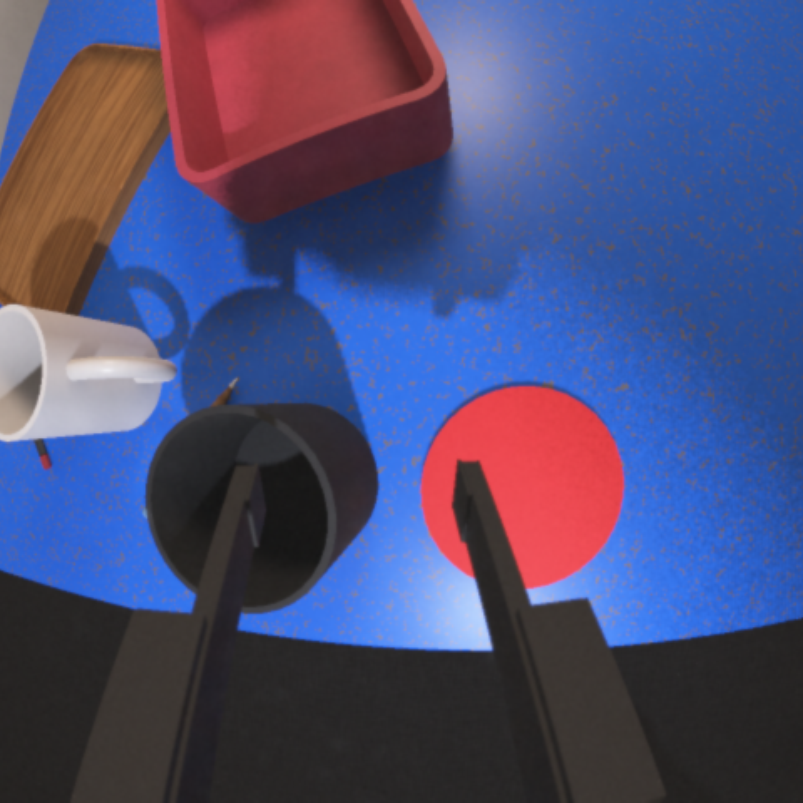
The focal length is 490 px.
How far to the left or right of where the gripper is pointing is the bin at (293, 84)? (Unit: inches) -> left 1.4
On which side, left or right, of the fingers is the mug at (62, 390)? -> left
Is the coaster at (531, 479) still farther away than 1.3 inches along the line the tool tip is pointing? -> yes
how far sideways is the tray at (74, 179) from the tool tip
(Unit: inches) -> left 8.0
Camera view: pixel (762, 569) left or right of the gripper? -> right
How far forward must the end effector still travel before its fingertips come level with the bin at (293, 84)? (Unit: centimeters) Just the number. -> 20.3
